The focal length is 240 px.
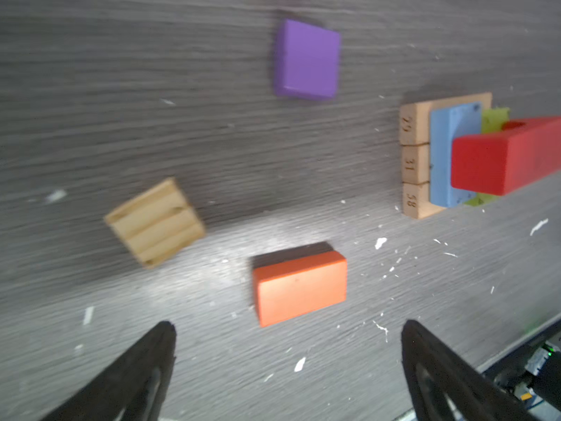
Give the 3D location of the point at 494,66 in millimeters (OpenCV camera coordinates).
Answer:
(172, -108, 180)

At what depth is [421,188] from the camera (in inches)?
6.40

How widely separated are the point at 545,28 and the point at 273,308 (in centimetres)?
31.1

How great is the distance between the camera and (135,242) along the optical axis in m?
0.108

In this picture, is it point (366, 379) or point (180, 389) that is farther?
point (366, 379)

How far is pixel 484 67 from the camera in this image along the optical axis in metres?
0.176

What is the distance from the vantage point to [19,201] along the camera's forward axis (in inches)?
3.97

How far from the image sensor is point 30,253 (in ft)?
0.350

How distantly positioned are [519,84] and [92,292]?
341 mm

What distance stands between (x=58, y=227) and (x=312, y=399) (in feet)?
0.670

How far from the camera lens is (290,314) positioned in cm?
14.8

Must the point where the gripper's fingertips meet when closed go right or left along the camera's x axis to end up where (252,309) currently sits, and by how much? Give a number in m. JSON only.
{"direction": "left", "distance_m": 0.019}

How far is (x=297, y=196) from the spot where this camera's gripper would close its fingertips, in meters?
0.076

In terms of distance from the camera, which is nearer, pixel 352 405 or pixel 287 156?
pixel 287 156

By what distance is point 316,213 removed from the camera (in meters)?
0.154

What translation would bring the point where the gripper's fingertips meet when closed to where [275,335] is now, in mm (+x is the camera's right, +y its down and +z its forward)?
(-4, 34, 71)

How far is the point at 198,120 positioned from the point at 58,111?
5.5cm

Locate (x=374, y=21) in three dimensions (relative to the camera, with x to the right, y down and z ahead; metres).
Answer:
(0.057, -0.106, 0.136)

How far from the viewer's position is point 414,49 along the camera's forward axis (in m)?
0.150

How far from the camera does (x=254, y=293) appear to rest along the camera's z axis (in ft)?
0.498

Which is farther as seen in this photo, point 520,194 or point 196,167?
point 520,194

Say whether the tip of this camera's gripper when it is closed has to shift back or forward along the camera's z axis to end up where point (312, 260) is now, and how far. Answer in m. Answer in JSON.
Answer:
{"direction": "forward", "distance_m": 0.058}

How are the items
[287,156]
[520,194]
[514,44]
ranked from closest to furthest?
[287,156], [514,44], [520,194]

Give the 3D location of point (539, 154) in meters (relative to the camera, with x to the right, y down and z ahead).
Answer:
(0.144, -0.029, 0.126)

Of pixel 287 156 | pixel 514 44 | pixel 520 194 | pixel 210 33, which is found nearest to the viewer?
pixel 210 33

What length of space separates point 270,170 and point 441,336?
0.246m

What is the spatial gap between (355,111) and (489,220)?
18.9 centimetres
